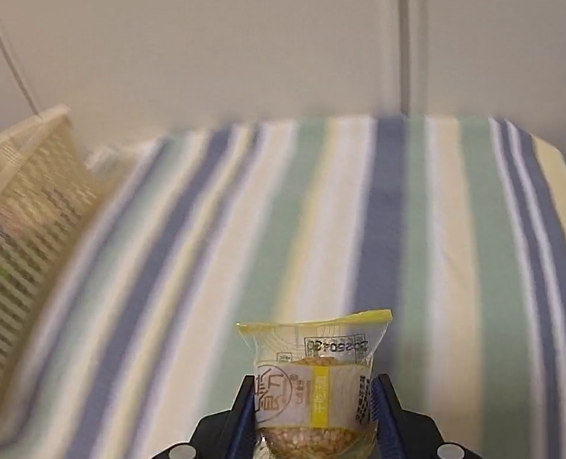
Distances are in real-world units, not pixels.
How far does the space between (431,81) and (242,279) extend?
237mm

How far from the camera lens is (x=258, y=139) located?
34.7cm

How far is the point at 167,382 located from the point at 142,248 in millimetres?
122

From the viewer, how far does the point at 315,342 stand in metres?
0.111

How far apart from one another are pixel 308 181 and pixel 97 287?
19.0 centimetres

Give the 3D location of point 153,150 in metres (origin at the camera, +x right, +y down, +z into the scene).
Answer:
(-0.144, -0.092, 0.384)

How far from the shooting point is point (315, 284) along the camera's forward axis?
0.221 m

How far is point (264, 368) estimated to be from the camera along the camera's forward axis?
106mm

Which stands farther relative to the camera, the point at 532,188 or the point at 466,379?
the point at 532,188

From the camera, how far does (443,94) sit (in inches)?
11.61

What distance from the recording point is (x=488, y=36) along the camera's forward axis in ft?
0.793

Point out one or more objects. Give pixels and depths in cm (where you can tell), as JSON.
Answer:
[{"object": "clear yellow-edged grain-cake packet", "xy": [318, 351]}, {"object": "striped bedsheet", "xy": [435, 233], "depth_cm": 23.0}]

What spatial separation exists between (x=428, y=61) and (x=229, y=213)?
0.215 meters

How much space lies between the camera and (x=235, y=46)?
304 mm

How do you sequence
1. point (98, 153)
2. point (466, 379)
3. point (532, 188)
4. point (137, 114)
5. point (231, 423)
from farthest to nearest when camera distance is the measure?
point (98, 153) > point (137, 114) > point (532, 188) > point (466, 379) > point (231, 423)

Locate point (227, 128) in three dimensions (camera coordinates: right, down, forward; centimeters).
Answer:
(-5.9, -10.8, 37.2)

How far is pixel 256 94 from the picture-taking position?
339 millimetres

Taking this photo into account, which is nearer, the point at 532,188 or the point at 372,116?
the point at 532,188
